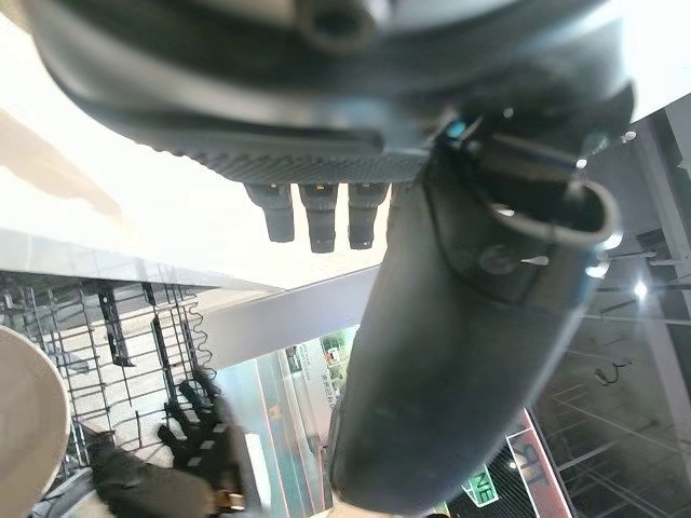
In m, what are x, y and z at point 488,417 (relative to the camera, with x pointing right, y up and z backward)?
(0.030, -0.033, -0.076)

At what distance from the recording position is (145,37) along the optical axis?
0.040 m

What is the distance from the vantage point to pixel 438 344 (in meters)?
0.068

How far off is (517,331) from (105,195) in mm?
175

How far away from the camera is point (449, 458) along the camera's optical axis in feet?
0.286

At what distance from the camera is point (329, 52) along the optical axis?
4.2 centimetres

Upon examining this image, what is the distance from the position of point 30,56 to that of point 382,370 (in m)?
0.172

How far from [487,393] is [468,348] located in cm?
1.4

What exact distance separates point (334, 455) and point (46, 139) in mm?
154

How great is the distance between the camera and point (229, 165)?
0.211 feet

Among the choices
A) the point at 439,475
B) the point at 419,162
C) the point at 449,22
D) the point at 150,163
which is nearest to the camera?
the point at 449,22

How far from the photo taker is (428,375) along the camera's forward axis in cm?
7.3

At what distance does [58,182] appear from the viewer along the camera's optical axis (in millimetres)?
122

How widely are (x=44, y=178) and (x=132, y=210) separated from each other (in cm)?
5.5

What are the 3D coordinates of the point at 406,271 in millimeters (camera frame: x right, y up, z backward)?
(10, 0, -67)

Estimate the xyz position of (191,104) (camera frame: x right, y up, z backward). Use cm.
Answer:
(-2.4, 2.5, -4.8)

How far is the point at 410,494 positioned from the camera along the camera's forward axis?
0.101 meters

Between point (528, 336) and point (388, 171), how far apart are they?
4.3 cm

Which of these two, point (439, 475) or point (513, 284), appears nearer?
point (513, 284)

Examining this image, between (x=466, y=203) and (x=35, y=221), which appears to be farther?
(x=35, y=221)

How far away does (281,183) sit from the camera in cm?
8.0

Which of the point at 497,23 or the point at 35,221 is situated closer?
the point at 497,23

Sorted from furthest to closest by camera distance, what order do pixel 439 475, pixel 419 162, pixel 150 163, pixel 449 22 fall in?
pixel 150 163 > pixel 439 475 > pixel 419 162 > pixel 449 22
